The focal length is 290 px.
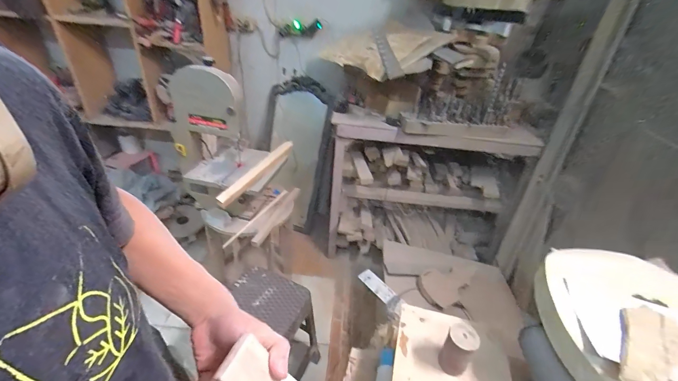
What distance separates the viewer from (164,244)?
381mm

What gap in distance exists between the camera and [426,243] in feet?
5.82

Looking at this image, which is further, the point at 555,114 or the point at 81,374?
the point at 555,114

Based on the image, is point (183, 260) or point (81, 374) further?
point (183, 260)

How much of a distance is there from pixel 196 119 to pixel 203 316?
2.940ft

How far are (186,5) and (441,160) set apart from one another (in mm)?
1388

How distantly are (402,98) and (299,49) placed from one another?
2.035ft

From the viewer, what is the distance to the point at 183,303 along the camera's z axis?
35.7 cm

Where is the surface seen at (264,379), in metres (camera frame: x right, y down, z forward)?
(-0.075, 0.191, 0.298)

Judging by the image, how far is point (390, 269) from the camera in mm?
1308

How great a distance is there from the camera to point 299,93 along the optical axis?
5.544 feet

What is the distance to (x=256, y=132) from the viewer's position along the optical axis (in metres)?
1.89

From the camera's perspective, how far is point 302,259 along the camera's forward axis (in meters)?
1.76

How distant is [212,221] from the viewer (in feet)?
4.17

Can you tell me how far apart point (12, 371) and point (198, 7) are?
158.2 centimetres

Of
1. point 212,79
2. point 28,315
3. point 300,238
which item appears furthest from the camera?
point 300,238

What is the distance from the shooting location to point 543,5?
114.1cm

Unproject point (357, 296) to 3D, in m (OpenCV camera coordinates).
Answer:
(0.105, 0.592, 1.639)

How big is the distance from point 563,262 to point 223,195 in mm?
1132

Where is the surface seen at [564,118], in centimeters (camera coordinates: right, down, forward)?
(95.7, -30.6, 125.0)

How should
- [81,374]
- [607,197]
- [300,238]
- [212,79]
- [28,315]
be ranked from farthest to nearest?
[300,238], [607,197], [212,79], [81,374], [28,315]

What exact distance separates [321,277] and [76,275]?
1.59 m
